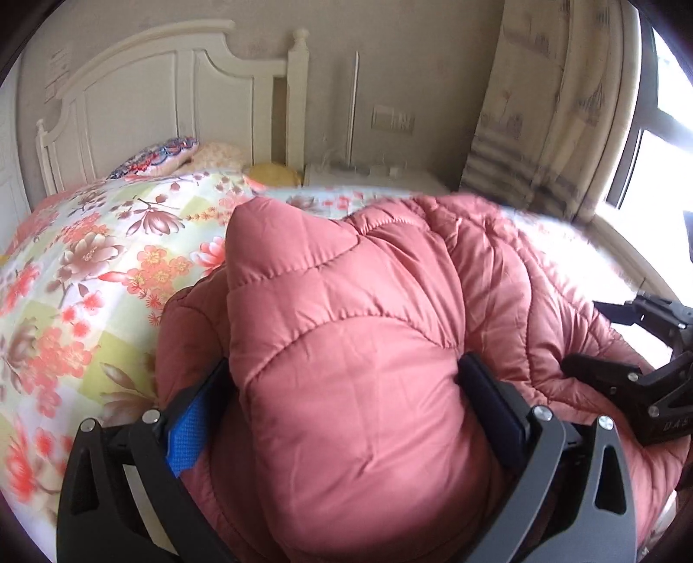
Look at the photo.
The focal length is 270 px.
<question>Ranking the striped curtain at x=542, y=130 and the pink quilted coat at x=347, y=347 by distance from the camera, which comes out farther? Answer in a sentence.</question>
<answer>Of the striped curtain at x=542, y=130 and the pink quilted coat at x=347, y=347, the one farther from the camera is the striped curtain.</answer>
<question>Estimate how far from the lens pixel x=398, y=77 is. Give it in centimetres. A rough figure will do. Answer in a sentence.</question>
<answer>The range from the camera to pixel x=398, y=77 is 79 centimetres.</answer>
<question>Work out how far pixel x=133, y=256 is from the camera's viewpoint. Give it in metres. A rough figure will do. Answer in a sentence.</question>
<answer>Measured from the camera, pixel x=133, y=256 is 0.20 metres away.</answer>
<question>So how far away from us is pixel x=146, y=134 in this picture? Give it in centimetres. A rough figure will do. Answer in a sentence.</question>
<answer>The distance from the camera to pixel x=146, y=134 is 75 centimetres.</answer>
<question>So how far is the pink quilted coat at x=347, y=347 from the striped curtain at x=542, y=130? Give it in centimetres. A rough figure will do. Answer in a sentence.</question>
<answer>Taking depth into account, the pink quilted coat at x=347, y=347 and the striped curtain at x=542, y=130 are 93 centimetres apart.</answer>
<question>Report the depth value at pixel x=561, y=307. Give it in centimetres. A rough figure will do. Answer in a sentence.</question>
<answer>The camera sees pixel x=561, y=307 at a depth of 12 centimetres.</answer>
